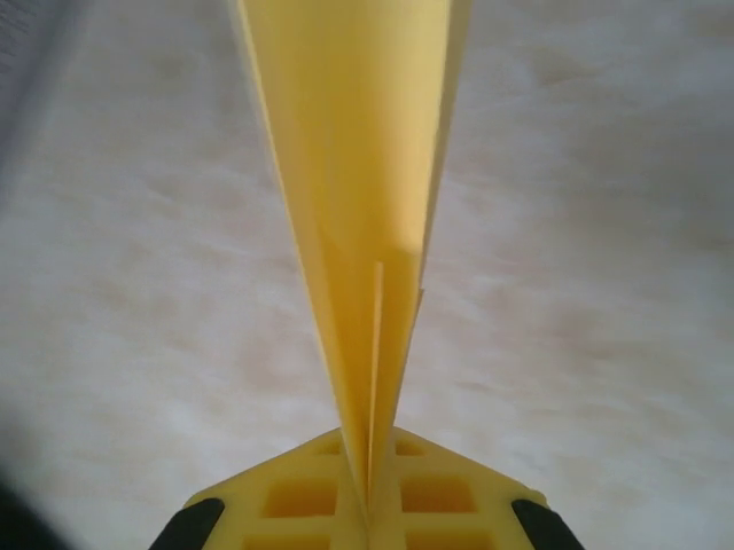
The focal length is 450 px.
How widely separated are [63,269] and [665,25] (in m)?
0.548

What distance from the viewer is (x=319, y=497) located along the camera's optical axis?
0.072m

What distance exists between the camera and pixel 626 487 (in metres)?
0.227

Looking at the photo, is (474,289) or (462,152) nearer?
(474,289)

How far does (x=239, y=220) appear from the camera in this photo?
0.376 m

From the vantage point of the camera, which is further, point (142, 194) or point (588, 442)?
point (142, 194)

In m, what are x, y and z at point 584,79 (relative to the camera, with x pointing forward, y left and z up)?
(0.282, -0.137, 0.127)

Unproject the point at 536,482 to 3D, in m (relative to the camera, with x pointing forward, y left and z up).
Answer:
(0.244, -0.092, -0.111)

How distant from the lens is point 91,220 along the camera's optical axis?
1.513 ft

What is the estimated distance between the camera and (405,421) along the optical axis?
0.281 meters

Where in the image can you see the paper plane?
(356,172)

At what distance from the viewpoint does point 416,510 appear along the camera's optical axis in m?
0.073

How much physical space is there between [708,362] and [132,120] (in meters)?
0.528

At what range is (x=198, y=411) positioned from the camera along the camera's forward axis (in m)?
0.349

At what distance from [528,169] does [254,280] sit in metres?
0.216

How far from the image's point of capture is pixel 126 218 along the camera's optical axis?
1.435 feet

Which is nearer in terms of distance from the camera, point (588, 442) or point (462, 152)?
point (588, 442)

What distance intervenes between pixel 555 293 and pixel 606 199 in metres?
0.062
